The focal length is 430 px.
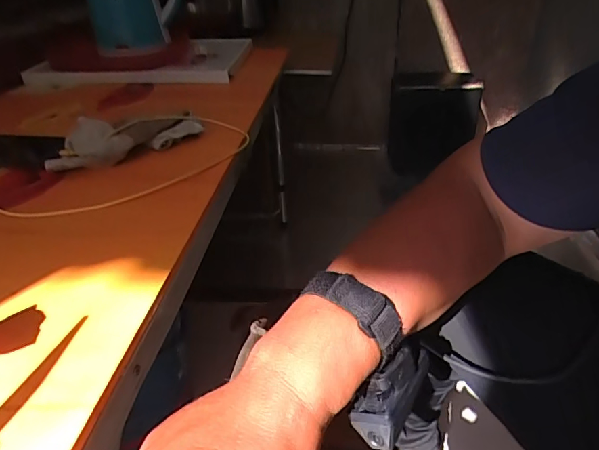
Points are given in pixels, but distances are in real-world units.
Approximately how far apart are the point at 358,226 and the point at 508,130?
1.312m

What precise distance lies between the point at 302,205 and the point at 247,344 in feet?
3.430

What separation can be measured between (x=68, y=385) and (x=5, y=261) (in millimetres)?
186

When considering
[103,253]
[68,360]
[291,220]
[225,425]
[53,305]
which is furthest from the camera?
[291,220]

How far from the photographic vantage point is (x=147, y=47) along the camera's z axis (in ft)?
3.384

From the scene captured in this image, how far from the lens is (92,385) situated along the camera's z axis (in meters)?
0.285

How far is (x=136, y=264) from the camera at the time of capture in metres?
0.391

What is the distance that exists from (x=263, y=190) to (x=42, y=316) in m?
0.994

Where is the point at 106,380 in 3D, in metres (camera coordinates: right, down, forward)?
(-0.125, 0.101, 0.290)

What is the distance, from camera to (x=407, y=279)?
276mm

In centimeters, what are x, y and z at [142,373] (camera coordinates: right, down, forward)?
(-11.6, 11.0, 32.9)

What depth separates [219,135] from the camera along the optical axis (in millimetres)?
638

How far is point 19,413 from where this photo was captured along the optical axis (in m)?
0.268

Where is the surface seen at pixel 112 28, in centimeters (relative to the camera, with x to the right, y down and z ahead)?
(-42.6, -45.0, 101.7)

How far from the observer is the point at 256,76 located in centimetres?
115.6

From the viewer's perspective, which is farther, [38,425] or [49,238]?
[49,238]

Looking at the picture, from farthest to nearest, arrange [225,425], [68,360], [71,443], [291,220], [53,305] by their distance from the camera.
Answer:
[291,220], [53,305], [68,360], [71,443], [225,425]

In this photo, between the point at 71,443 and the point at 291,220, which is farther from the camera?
the point at 291,220

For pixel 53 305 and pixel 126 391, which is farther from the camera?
pixel 53 305

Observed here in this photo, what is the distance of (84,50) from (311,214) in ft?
2.626

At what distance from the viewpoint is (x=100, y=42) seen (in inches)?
37.19

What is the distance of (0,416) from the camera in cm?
26.8

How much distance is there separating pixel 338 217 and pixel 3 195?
1.144 m
